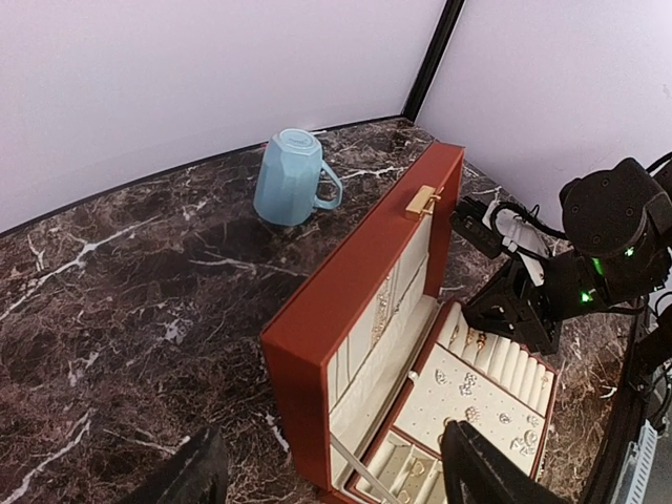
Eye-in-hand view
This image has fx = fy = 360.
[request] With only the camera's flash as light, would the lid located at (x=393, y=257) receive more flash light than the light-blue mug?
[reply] yes
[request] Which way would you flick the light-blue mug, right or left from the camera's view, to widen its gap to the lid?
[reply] left
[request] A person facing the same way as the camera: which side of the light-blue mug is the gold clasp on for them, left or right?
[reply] right
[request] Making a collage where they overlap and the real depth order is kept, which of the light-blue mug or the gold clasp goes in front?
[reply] the gold clasp
